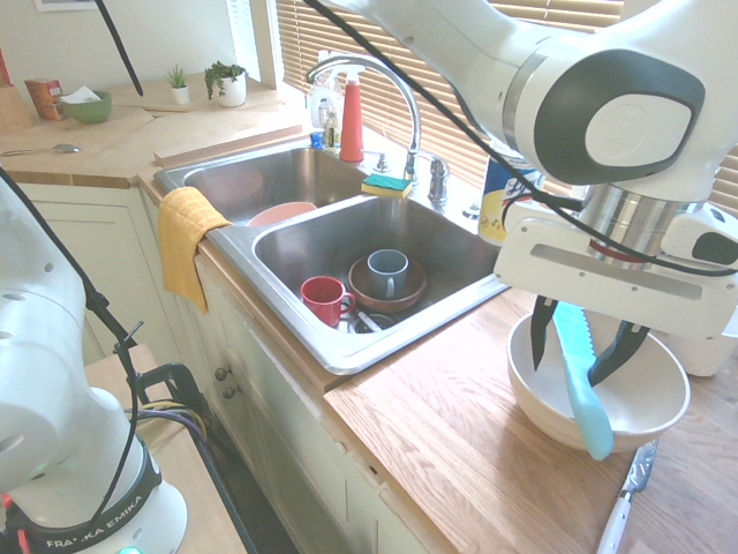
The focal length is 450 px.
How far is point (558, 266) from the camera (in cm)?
41.3
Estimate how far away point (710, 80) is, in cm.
28.5
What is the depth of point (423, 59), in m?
0.36
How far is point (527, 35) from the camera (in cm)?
33.3
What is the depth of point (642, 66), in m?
0.26
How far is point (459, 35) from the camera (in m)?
0.35
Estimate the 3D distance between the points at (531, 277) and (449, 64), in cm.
20.5
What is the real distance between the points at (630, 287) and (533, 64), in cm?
21.5
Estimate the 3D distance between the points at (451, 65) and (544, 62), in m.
0.09
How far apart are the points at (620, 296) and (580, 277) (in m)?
0.04
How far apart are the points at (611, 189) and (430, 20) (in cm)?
18.9
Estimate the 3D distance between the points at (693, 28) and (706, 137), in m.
0.07
